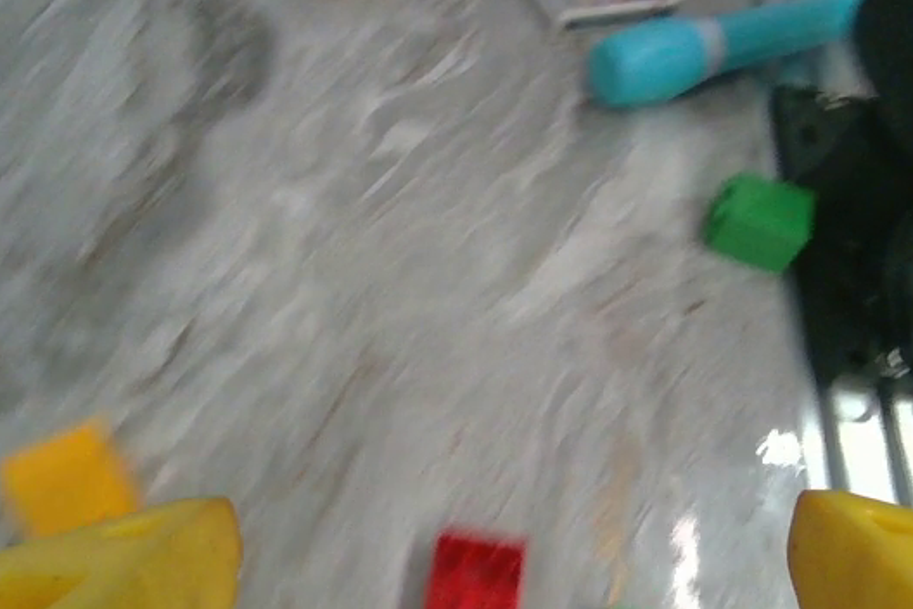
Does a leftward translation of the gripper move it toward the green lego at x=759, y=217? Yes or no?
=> no
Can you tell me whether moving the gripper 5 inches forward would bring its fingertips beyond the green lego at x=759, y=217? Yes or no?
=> no
